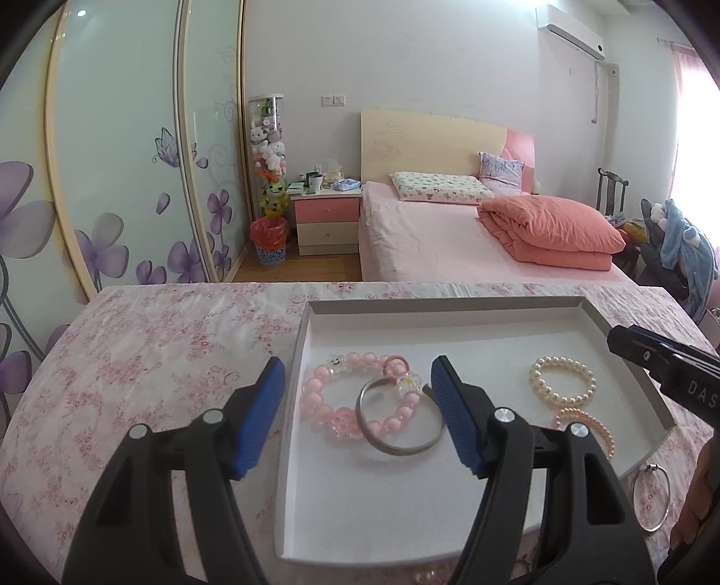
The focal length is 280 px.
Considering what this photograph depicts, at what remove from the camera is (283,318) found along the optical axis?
27.7cm

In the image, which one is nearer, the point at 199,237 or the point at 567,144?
the point at 199,237

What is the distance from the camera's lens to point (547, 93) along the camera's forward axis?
4.965 ft

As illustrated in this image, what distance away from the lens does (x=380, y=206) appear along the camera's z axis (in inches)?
59.24

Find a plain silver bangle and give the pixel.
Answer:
(401, 445)

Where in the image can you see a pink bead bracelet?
[323, 396]

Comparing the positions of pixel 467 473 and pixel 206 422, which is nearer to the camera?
pixel 206 422

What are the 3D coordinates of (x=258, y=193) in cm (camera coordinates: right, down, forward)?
(-72.1, -72.5, 181.3)

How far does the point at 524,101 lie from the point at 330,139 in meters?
1.695

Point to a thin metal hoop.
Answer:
(650, 497)

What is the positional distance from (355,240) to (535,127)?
1903 mm

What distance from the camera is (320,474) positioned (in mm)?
147

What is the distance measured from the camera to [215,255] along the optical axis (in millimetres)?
1460

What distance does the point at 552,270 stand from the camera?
996 mm

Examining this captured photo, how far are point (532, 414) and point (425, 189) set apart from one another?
1.598 meters

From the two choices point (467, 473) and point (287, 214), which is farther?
point (287, 214)

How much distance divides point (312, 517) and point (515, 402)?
0.568 feet

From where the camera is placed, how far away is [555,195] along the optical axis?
2.062 meters

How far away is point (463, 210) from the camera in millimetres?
1510

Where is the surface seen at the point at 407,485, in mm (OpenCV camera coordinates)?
(31, 120, 141)
